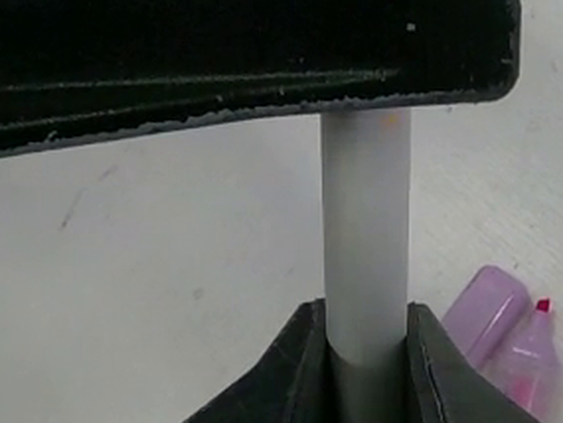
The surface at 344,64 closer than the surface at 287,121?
yes
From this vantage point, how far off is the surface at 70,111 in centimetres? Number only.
8.3
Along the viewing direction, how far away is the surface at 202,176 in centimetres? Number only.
39.2
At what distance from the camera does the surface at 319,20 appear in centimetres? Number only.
8.0
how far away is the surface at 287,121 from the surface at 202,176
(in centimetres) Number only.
5.1
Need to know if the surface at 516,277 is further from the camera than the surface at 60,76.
yes
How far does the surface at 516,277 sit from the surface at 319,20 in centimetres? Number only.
24.6
